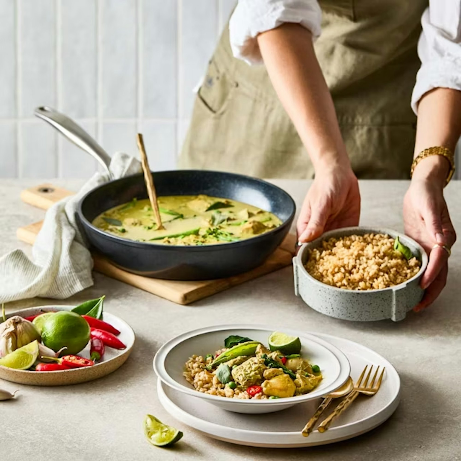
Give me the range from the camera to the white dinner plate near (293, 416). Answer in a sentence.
Looking through the camera, the white dinner plate near (293, 416) is about 137.5 centimetres away.
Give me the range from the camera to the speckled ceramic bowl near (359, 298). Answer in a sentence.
Looking through the camera, the speckled ceramic bowl near (359, 298) is about 157.7 centimetres away.
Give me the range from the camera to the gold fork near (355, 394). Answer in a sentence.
Looking through the camera, the gold fork near (355, 394) is about 140.1 centimetres away.
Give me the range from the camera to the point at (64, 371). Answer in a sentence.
Looking through the camera, the point at (64, 371) is about 143.0 centimetres away.
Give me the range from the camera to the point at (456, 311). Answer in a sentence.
Looking through the camera, the point at (456, 311) is about 167.5 centimetres away.
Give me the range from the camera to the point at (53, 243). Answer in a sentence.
Looking through the camera, the point at (53, 243) is about 177.1 centimetres away.
